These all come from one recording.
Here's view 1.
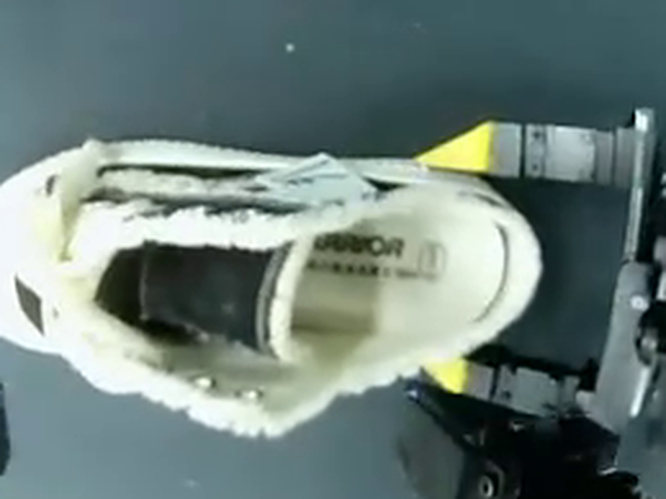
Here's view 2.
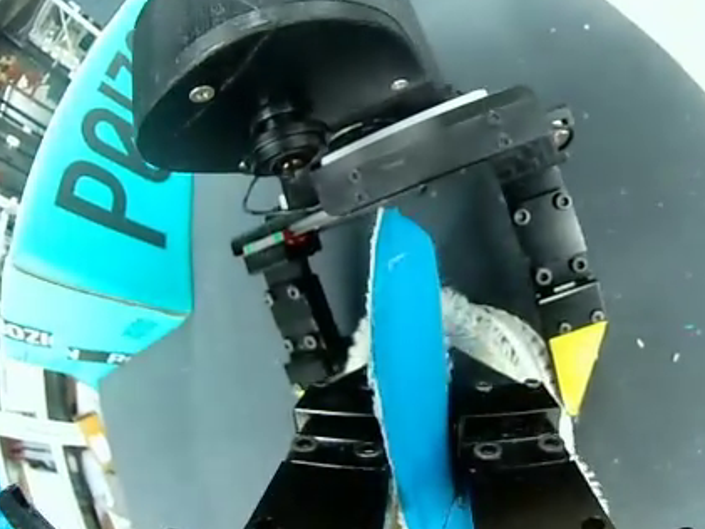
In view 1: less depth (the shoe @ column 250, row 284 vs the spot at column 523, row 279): the shoe @ column 250, row 284
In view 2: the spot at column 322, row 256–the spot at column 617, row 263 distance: 153 millimetres
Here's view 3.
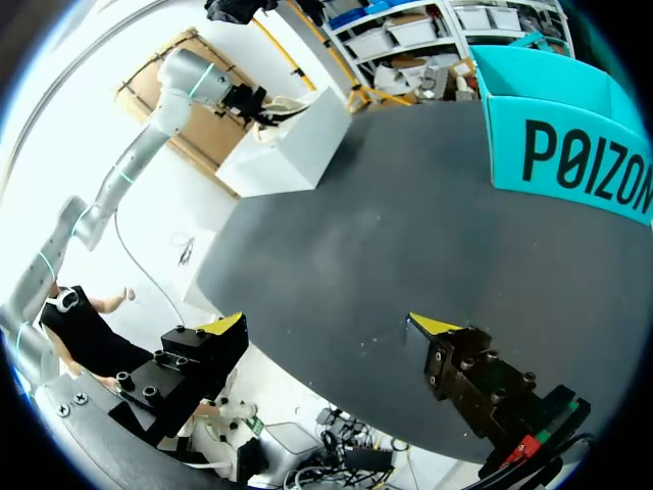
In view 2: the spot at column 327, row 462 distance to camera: 77 millimetres
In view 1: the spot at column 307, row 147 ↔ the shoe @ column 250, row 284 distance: 87 millimetres
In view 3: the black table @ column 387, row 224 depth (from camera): 339 millimetres
